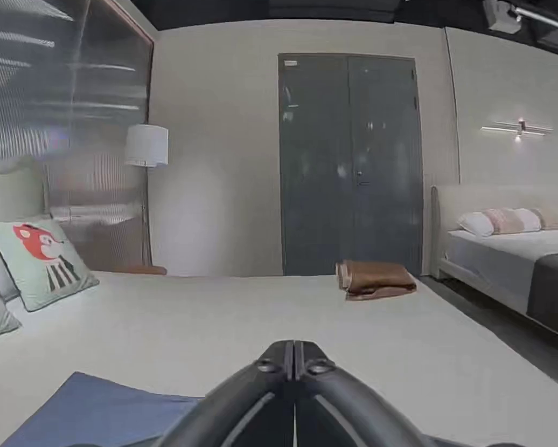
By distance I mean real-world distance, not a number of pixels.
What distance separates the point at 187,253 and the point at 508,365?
113.82 inches

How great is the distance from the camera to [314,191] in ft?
9.707

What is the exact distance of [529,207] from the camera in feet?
8.425

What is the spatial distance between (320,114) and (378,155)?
28.07 inches

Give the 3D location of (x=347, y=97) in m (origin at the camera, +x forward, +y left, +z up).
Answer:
(2.852, -0.673, 1.263)

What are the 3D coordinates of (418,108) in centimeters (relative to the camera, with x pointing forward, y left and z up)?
(282.3, -143.9, 119.2)

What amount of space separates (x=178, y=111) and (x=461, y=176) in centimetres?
306.7

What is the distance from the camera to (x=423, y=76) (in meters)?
2.781

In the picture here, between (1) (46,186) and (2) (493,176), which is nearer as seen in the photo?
(1) (46,186)

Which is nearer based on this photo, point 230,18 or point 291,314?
point 291,314

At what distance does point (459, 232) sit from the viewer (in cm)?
255.7

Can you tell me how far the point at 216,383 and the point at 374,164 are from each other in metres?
2.725

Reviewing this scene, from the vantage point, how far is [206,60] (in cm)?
288.1

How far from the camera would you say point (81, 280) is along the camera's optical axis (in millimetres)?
1140

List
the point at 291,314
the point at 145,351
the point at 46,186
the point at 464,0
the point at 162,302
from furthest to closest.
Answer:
the point at 464,0, the point at 46,186, the point at 162,302, the point at 291,314, the point at 145,351

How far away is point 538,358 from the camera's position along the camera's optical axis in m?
1.118

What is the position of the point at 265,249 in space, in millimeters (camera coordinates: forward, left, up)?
(3016, 131, -260)

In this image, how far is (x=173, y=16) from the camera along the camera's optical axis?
112.47 inches

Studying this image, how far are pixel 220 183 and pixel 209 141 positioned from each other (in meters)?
0.433

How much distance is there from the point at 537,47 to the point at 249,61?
12.390ft

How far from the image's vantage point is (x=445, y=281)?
2720mm

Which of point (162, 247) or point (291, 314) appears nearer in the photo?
point (291, 314)

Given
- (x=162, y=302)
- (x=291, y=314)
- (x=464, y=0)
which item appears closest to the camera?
(x=291, y=314)
